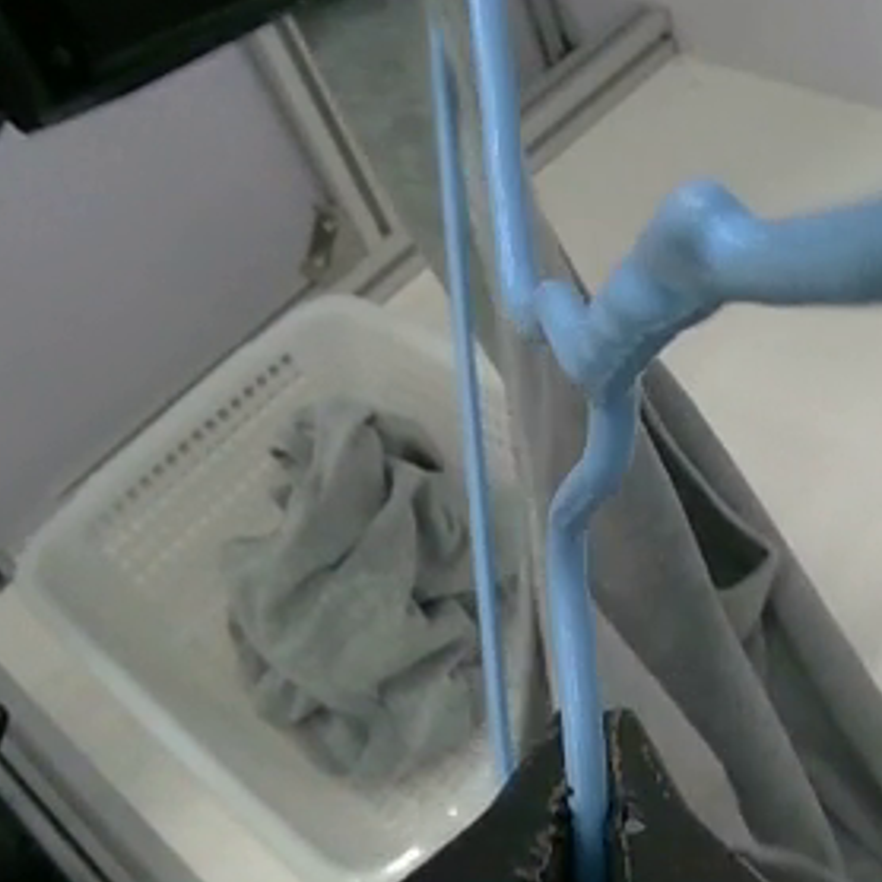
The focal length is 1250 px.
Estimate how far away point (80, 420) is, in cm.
93.1
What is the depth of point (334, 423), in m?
0.660
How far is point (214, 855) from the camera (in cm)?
67.7
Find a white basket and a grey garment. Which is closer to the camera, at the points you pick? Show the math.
White basket: pixel (118, 572), depth ≈ 74.0 cm
Grey garment: pixel (350, 598), depth ≈ 62.0 cm
Comparison: 62.0 < 74.0
Answer: grey garment
